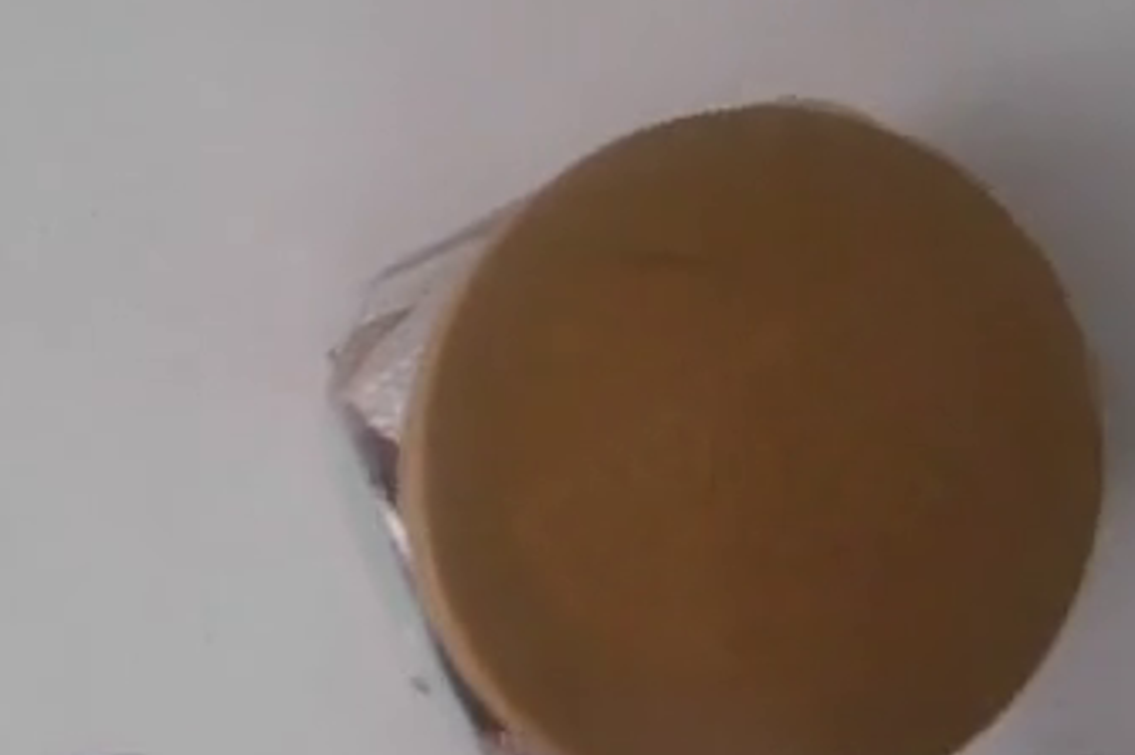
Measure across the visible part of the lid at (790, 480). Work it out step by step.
Actual size ≈ 9.1 cm
Endpoints: (466, 286), (1050, 636)
Size in pixels = √((1050 - 466)² + (636 - 286)²) = 681 px
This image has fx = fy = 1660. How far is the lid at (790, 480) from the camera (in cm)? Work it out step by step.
Distance = focal length · actual size / size in pixels = 1660 · 9.1 / 681 = 22.2 cm
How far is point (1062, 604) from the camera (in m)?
0.226
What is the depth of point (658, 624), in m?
0.218
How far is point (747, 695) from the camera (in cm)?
22.0
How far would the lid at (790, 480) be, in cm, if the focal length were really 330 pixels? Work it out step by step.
Distance = focal length · actual size / size in pixels = 330 · 9.1 / 681 = 4.4 cm
